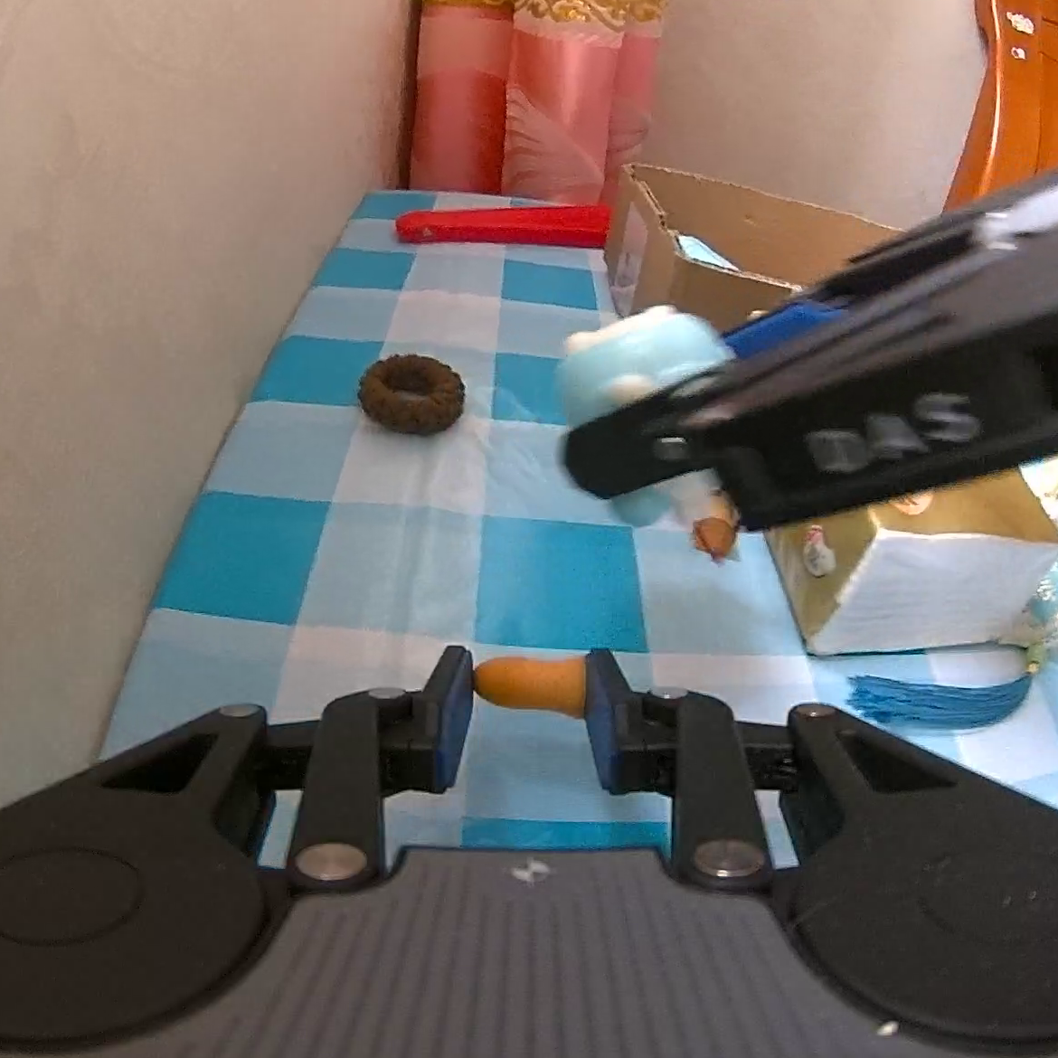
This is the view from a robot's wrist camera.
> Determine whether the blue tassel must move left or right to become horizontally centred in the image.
left
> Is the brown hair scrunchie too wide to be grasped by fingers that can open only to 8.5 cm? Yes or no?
No
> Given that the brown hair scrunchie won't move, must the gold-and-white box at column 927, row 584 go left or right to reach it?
left
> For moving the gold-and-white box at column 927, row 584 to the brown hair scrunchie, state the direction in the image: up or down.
up
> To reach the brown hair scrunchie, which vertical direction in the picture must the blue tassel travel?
up
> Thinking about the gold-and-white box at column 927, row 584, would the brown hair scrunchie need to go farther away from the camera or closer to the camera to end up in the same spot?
closer
